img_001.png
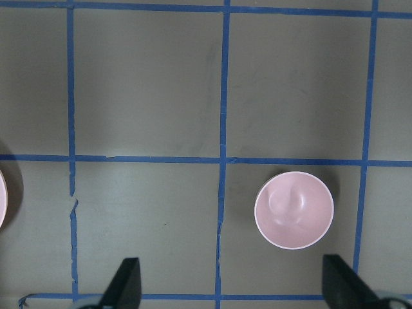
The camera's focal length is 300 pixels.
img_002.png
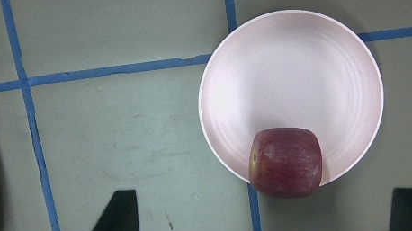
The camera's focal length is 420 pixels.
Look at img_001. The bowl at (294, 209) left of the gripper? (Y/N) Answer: N
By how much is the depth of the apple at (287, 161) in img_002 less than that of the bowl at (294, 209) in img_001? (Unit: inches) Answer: 3.6 in
